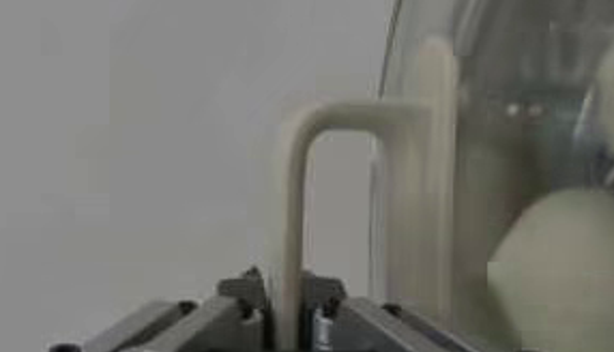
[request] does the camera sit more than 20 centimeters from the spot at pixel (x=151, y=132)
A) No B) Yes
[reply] B) Yes
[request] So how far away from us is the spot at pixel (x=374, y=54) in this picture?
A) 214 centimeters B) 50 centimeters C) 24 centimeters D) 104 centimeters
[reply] B) 50 centimeters
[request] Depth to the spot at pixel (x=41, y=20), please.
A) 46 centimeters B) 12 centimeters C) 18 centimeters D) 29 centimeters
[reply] A) 46 centimeters
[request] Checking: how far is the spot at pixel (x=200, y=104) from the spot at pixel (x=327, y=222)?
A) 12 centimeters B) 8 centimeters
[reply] A) 12 centimeters
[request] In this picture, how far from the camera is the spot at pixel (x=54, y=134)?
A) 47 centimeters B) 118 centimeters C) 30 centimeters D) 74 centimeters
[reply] A) 47 centimeters
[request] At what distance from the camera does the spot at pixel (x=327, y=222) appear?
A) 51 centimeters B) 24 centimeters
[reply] A) 51 centimeters
